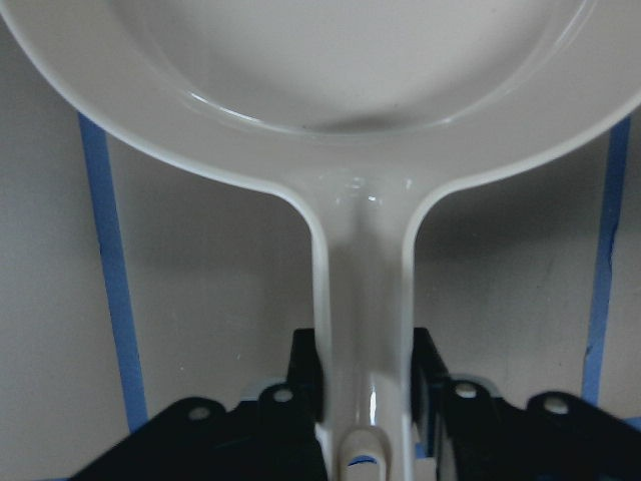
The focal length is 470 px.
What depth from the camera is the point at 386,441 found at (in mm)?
143

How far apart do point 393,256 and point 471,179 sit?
3.3 cm

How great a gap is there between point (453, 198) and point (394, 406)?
0.375ft

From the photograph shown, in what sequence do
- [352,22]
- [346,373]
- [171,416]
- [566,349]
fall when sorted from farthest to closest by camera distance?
1. [566,349]
2. [352,22]
3. [346,373]
4. [171,416]

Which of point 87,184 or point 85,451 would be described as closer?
point 87,184

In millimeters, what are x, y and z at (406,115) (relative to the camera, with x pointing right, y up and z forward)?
(31, 49, 185)

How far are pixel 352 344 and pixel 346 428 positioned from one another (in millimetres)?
26

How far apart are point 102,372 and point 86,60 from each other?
0.146 metres

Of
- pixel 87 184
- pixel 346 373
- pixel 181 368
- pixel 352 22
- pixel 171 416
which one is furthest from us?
pixel 181 368

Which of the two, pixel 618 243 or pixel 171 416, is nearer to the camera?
pixel 171 416

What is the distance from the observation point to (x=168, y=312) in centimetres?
22.1

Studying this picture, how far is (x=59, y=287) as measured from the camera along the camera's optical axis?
0.696 feet

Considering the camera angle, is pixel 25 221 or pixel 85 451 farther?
pixel 85 451

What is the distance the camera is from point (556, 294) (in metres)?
0.242

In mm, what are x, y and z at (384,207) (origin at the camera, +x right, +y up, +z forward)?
(18, 10, 149)

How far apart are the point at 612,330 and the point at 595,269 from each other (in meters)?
0.038

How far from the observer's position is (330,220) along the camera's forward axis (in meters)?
0.147

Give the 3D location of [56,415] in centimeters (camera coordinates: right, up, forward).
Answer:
(-13.2, -8.5, 22.6)

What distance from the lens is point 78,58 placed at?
14.4 centimetres

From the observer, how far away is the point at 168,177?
20.7cm

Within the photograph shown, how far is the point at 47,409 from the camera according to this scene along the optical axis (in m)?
0.225

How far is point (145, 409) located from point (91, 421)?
0.027 m

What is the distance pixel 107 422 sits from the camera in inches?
9.04
